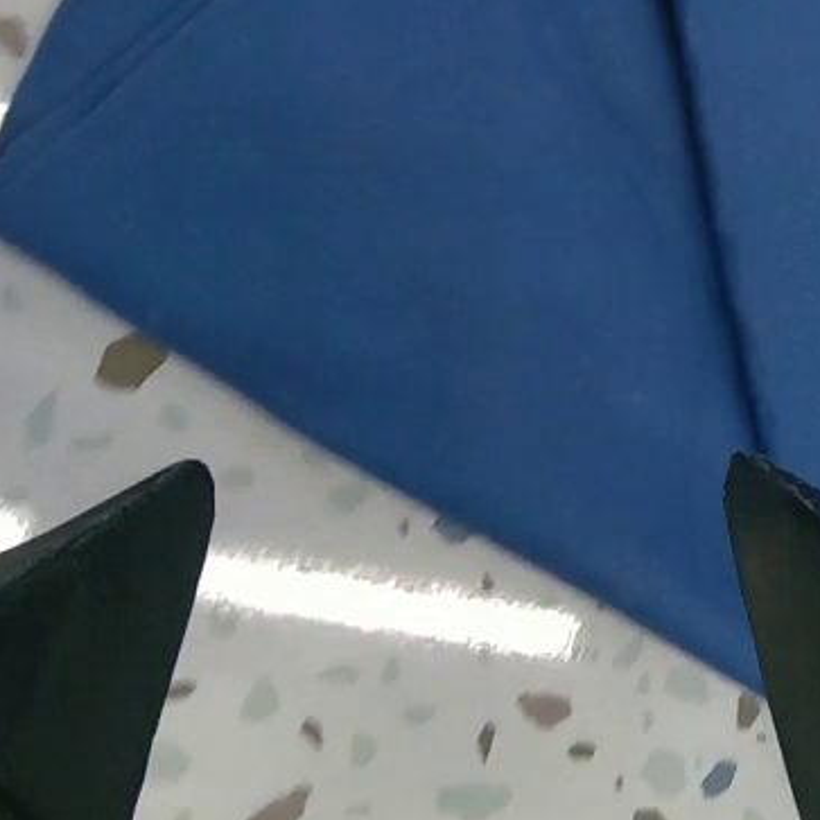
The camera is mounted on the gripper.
(1) Figure out the distance from the fingertips to the cloth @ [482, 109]. No need to be exact.
Solution: 15 centimeters
